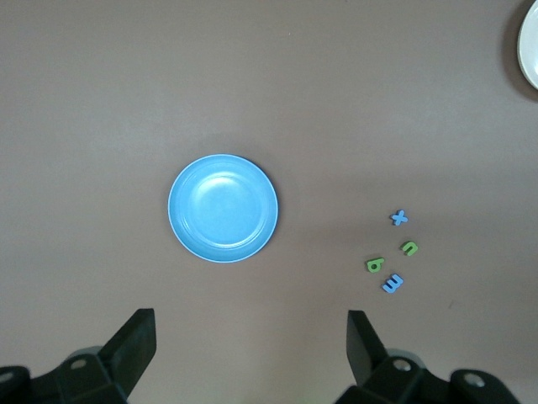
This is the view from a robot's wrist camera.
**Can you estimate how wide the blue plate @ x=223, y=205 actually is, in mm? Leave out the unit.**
199

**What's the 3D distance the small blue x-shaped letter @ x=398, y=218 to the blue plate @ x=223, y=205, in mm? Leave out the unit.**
332

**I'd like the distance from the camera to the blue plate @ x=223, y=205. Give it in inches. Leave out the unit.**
24.0

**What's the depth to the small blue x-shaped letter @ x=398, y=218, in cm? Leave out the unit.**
61.4

